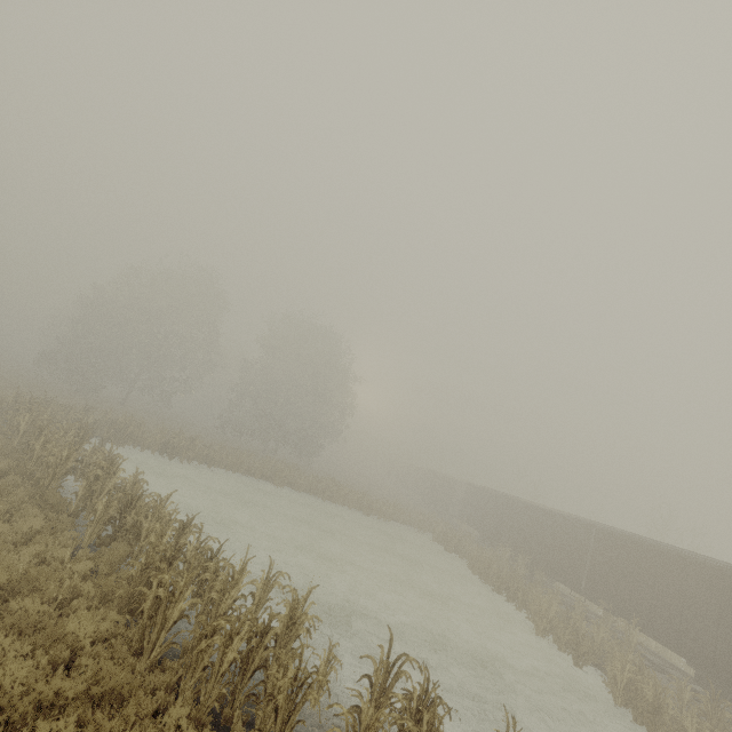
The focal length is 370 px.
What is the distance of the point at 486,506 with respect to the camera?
3216 cm

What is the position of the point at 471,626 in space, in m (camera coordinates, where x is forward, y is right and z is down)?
(15.62, 4.52, 11.11)

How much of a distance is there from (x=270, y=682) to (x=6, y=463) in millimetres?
12607

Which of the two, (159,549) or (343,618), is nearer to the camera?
(159,549)

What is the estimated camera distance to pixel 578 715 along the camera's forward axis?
11.2 metres

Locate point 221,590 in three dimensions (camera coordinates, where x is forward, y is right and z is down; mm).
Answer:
(8547, -3379, 5248)

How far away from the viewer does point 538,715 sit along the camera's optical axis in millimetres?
10344

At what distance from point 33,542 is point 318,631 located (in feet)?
25.0

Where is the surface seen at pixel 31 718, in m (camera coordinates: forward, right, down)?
(4.84, -4.43, 4.67)

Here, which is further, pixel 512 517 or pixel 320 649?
pixel 512 517

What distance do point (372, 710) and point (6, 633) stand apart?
6114mm

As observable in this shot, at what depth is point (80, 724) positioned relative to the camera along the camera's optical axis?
504 centimetres

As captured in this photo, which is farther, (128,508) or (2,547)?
(128,508)

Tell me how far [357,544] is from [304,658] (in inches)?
563

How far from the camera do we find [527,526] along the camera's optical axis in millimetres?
25594

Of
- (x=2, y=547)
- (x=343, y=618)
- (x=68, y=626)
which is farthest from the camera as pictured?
(x=343, y=618)

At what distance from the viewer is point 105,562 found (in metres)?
8.70

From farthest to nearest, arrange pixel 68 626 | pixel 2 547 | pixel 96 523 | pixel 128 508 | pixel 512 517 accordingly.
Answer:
pixel 512 517 > pixel 128 508 > pixel 96 523 > pixel 2 547 > pixel 68 626

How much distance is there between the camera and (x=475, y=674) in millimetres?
11406

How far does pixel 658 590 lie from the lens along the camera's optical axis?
15570mm

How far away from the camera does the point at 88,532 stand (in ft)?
33.0

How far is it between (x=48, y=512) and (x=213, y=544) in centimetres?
535
